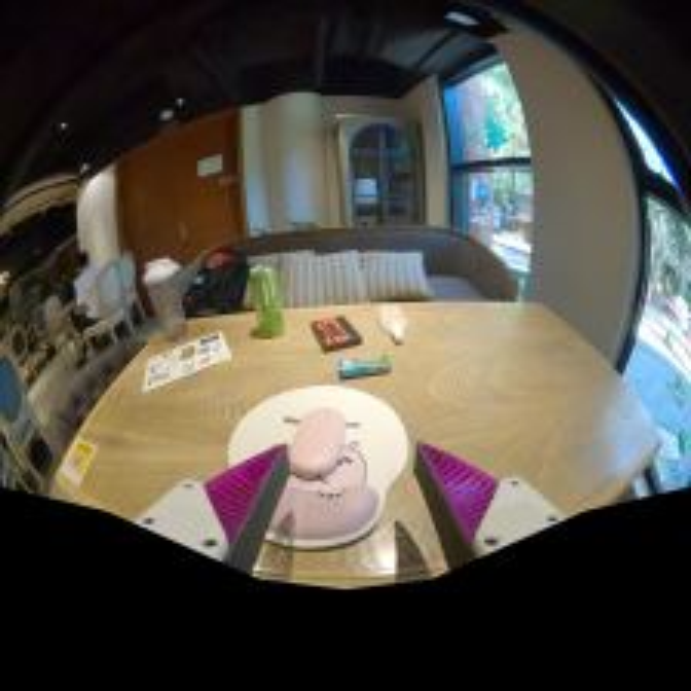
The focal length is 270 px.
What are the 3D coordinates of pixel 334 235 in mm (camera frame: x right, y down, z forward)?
(-69, -662, 1550)

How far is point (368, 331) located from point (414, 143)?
2.669m

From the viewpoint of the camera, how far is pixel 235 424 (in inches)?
14.07

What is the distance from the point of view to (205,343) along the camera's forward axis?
1.891 ft

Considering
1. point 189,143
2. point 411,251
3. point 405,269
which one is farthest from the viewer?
point 189,143

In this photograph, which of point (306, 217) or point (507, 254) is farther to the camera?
point (306, 217)

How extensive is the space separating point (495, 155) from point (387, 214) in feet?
4.324

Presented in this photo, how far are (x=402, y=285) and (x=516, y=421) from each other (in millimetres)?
1025

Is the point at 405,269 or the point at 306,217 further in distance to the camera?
the point at 306,217

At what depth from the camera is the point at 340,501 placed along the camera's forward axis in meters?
0.235

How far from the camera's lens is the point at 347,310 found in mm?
681

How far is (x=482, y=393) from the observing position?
0.379m

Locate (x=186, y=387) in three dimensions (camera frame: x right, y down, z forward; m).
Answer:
(-0.297, 0.079, 0.437)

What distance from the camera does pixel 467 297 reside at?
121.1 cm

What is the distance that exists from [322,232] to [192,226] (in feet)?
7.297

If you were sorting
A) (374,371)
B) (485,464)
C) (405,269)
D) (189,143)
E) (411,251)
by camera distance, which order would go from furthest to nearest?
(189,143) > (411,251) > (405,269) > (374,371) > (485,464)

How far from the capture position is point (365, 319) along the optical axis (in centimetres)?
62.9

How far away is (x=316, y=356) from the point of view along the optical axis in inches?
19.88

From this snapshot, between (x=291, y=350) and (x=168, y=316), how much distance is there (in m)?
0.353

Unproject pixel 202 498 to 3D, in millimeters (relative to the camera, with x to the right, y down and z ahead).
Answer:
(-59, 62, 84)

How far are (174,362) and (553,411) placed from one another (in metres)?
0.740

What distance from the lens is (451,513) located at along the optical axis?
0.264ft

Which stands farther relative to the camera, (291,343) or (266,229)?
(266,229)
